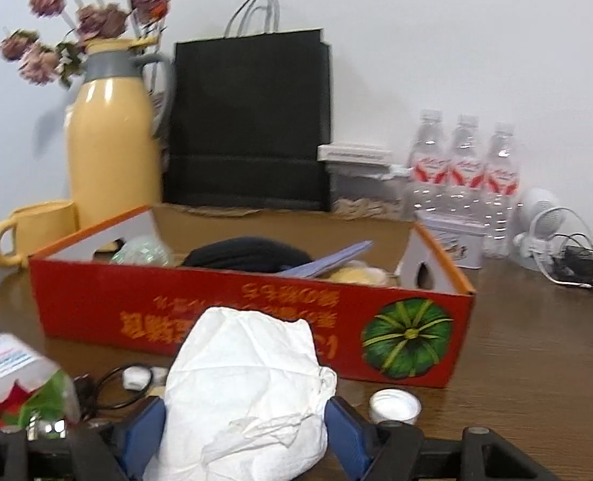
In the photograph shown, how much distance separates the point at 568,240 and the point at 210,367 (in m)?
0.685

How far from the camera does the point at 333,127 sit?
2.226 feet

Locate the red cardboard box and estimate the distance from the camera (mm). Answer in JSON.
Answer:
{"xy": [173, 298], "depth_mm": 255}

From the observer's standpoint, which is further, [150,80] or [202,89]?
[150,80]

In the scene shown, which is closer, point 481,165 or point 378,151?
point 378,151

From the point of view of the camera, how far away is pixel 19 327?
0.295 meters

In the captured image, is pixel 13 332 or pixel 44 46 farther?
pixel 44 46

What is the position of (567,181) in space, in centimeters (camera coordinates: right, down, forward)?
(49.1, -12.9, 60.0)

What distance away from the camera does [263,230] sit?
473 mm

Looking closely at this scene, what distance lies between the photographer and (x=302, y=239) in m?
0.469

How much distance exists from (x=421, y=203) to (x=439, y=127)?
0.133m

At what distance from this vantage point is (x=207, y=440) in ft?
0.375

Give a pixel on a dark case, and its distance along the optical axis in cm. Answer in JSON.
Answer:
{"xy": [245, 253], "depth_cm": 28.0}

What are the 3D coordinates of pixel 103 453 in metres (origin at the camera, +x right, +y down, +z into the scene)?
(-0.040, 0.044, 0.068)

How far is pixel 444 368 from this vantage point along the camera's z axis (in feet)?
0.809

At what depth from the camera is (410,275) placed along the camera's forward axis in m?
0.410

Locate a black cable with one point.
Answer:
(116, 390)

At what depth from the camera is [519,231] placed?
0.615m

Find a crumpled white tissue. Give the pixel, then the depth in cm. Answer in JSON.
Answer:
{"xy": [245, 406], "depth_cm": 12.6}

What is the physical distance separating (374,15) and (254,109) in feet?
0.930

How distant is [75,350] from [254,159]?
1.343 ft
